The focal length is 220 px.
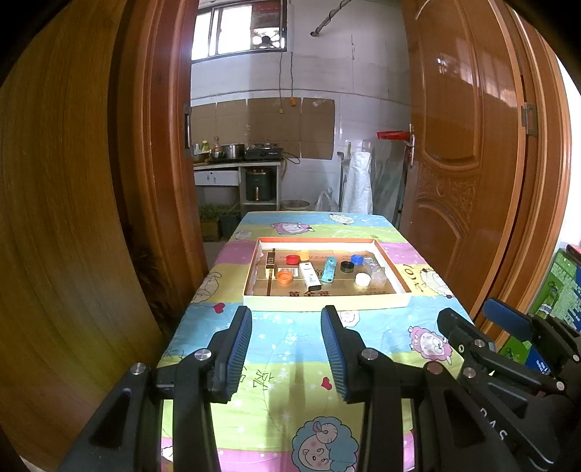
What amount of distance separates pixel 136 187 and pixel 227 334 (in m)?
0.283

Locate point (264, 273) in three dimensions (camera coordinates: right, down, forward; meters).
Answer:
(-0.047, 0.039, 0.455)

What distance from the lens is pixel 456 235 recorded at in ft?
2.207

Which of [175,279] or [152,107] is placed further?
[175,279]

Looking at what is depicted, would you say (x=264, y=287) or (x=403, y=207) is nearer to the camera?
(x=264, y=287)

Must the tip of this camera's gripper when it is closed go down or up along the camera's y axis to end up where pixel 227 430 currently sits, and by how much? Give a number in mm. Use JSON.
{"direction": "down", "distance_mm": 158}

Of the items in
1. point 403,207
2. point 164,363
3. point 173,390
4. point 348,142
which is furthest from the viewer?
point 348,142

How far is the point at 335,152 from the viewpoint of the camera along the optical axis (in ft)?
6.836

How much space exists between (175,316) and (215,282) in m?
0.112

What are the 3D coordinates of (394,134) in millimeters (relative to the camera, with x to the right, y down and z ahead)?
(834, -933, 1424)

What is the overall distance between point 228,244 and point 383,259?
1.273ft

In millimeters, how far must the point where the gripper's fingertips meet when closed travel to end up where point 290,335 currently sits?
206

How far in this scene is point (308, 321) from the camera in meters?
0.343

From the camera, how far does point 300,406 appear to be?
21.6 cm

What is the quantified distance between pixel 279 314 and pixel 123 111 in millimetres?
403

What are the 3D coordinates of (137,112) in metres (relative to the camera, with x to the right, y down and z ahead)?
(-0.206, -0.193, 0.206)

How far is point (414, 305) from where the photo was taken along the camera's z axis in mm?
364

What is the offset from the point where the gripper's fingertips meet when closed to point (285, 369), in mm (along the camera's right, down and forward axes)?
(-3, 116, 133)

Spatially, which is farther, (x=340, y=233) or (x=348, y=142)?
(x=348, y=142)

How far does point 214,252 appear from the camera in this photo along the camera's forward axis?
73.52 inches

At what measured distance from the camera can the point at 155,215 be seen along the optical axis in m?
0.287

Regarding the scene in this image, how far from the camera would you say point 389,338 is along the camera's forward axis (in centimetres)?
30.1

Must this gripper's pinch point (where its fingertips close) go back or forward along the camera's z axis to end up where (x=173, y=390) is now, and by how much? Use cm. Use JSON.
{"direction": "back", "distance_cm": 6.7}

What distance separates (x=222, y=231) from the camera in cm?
205.1

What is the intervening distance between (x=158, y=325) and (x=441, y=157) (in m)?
1.119

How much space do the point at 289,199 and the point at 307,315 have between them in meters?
2.063

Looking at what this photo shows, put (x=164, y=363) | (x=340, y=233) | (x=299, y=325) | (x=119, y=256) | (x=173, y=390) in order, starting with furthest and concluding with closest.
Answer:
(x=340, y=233), (x=299, y=325), (x=164, y=363), (x=119, y=256), (x=173, y=390)
